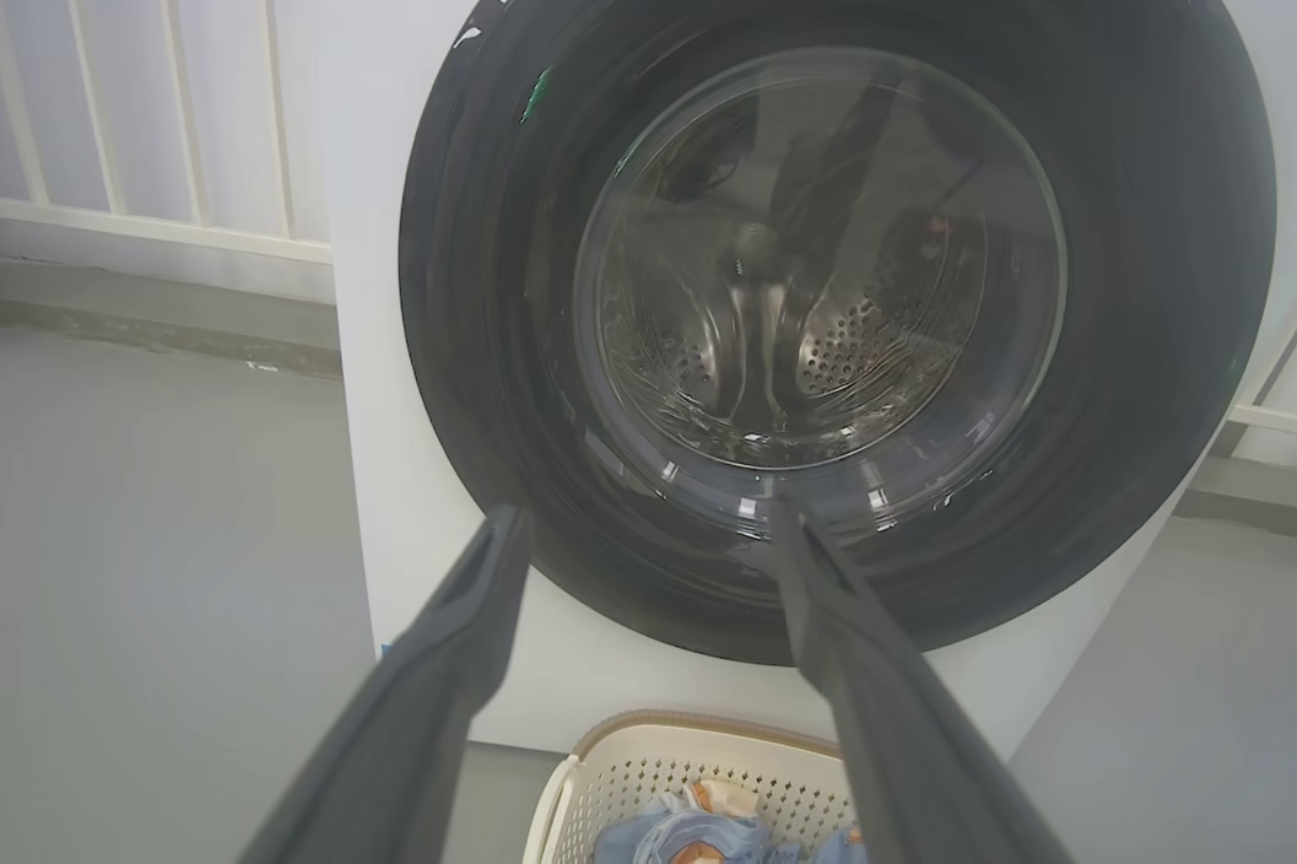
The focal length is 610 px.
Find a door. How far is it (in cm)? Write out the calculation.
Pixel: (471, 286)
Opposite edges: (405, 322), (1259, 322)
Size in the image = 1259 - 405 = 854 px
True size ≈ 45.9 cm
Distance from the camera = focal length * true size / size in the image = 610 * 45.9 / 854 = 32.8 cm
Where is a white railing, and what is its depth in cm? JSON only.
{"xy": [118, 216], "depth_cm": 114.1}
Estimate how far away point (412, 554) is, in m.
0.460
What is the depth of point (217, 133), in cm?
108.4
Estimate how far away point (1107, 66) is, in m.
0.268
